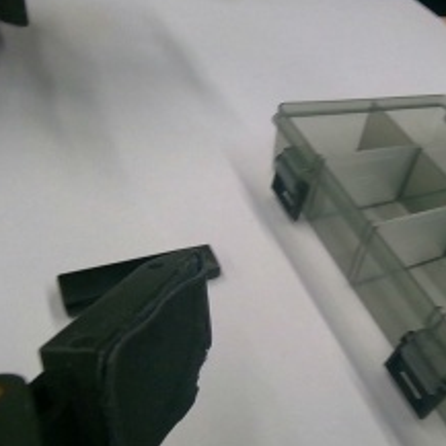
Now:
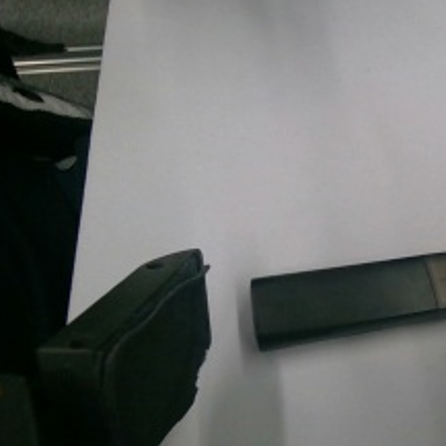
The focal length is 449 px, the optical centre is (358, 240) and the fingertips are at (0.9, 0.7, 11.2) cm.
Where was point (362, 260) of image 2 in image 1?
[137, 260]
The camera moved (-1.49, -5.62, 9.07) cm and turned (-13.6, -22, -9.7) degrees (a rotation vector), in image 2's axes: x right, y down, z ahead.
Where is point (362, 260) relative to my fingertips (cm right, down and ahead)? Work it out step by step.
In image 1: (137, 260)
Lens distortion: small
With the camera's turn undone = (137, 260) rotated by (13.6, 22, 9.7) degrees = (331, 134)
Disparity in y = 134 - 260 = -126 px
Pixels from centre = 134 - 240 = -106 px
Depth = (focal length · move down - pixels from centre · move ahead) / disparity = (449 · (-5.62) - (-106) · 9.07) / (-126) = (-2523.38 - (-961.42)) / (-126) = -1561.96 / (-126) = 12.4 cm
Right of the camera = (x - centre x) · depth / focal length = (362 - 358) · 12.4 / 449 = 0.1 cm
Down from the camera = (y - centre y) · depth / focal length = (260 - 240) · 12.4 / 449 = 0.6 cm
From the fingertips = (right, down, depth) - fingertips = (0.1, 0.6, 12.4) - (0.9, 0.7, 11.2) = (-0.8, -0.1, 1.2) cm
Is that point where the fingertips would close? maybe
